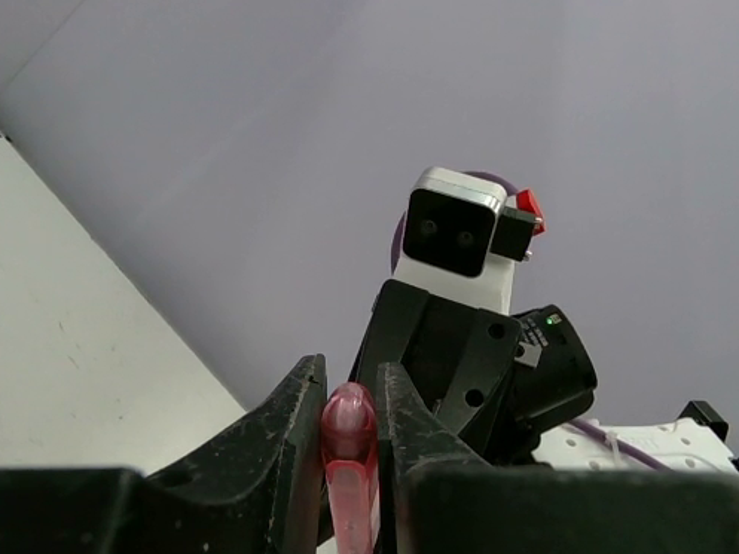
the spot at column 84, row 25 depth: 75.8 centimetres
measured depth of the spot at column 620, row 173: 67.7 centimetres
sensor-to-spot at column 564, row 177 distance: 68.8 centimetres
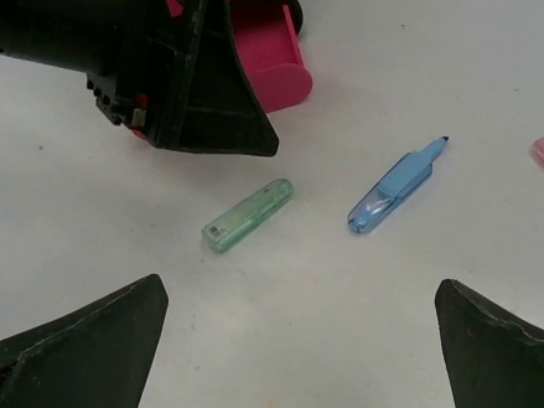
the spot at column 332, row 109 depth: 46.7 centimetres
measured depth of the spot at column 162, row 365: 35.0 centimetres
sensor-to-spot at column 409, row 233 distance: 36.0 centimetres
